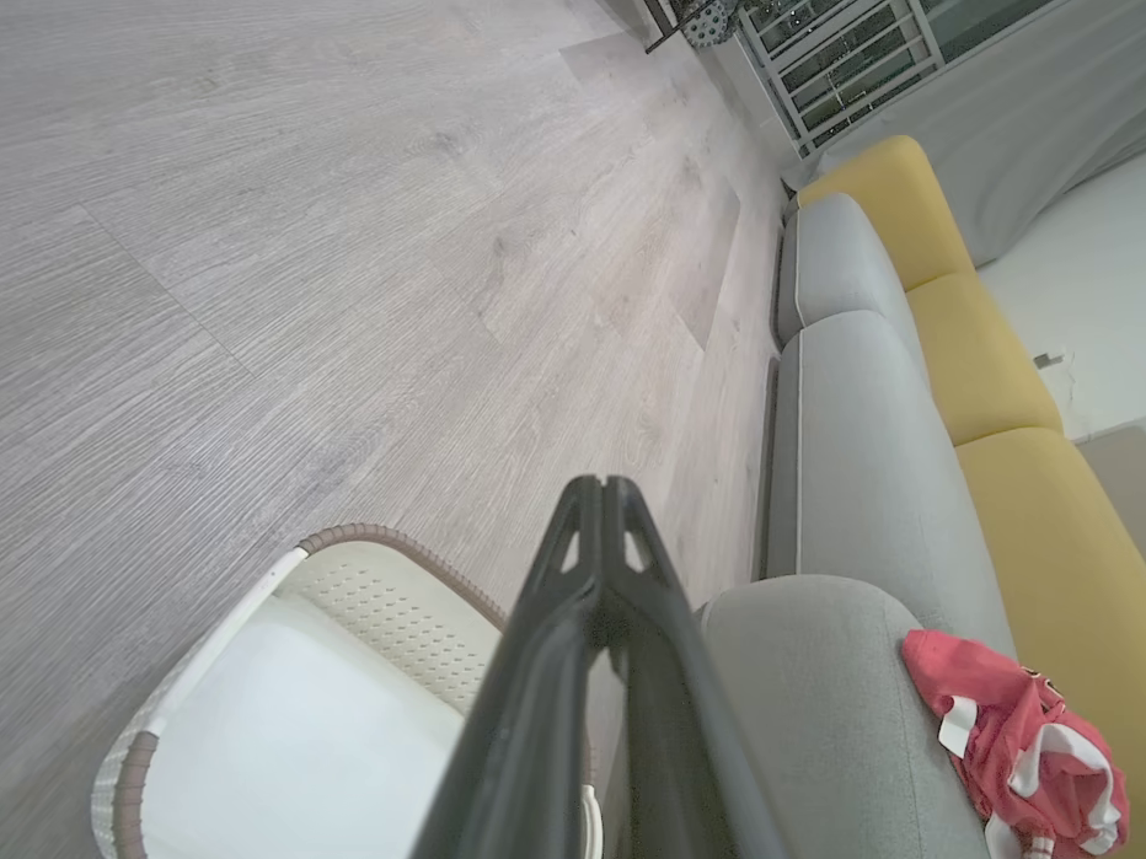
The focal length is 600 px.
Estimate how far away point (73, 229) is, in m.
0.462
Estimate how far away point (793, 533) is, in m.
1.203
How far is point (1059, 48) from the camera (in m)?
2.934
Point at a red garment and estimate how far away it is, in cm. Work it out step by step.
Location: (1029, 751)
Endpoints: (954, 766), (1072, 713)
Size in the image = sqrt((1072 - 954)^2 + (766 - 713)^2) = 129 px
True size: about 12.1 cm
Depth = focal length * true size / size in the image = 600 * 12.1 / 129 = 56.3 cm
